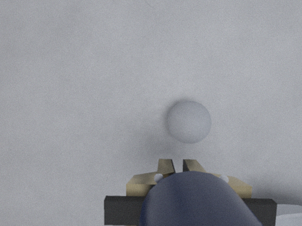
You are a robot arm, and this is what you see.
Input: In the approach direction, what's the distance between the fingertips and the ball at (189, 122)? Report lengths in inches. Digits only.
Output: 0.7
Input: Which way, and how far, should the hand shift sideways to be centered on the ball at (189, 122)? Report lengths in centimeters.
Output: right: 1.3
